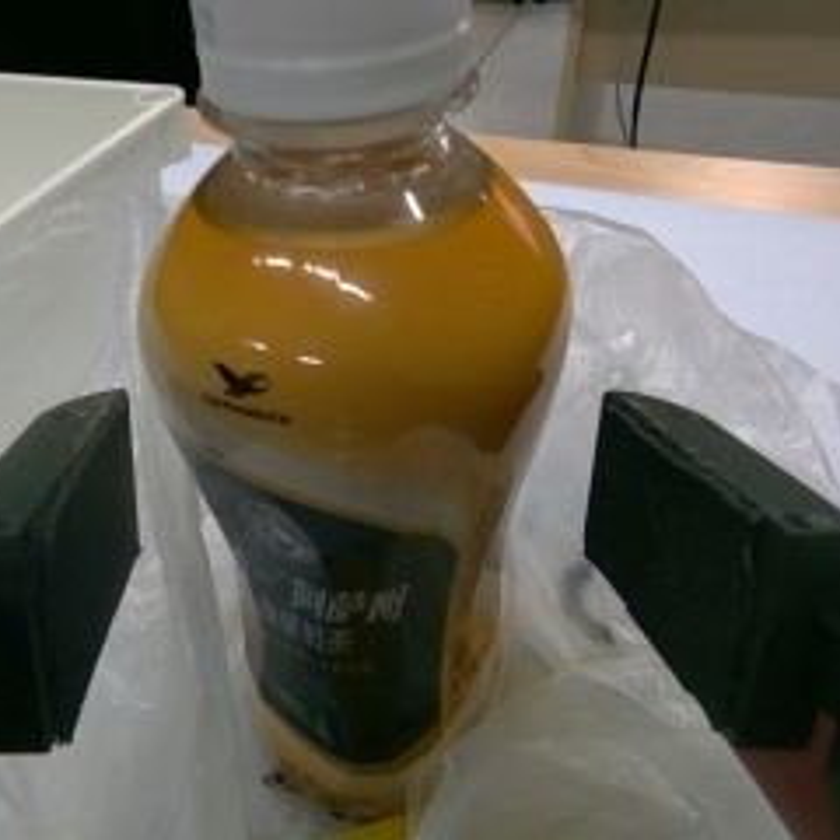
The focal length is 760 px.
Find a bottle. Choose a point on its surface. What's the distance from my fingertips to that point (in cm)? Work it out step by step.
Where the fingertips would meet: at (380, 463), depth: about 11.2 cm
Bottle: at (362, 351), depth: about 7.2 cm
Forward = object depth - fingertip depth = 7.2 - 11.2 = -4.0 cm
Right of the fingertips: about -0.5 cm
Down from the fingertips: about -1.3 cm
Total distance = sqrt(forward^2 + right^2 + down^2) = sqrt((-4.0)^2 + (-0.5)^2 + (-1.3)^2) = 4.2 cm
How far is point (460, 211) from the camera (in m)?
0.077
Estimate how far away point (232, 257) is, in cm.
7.7
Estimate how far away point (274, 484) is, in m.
0.084
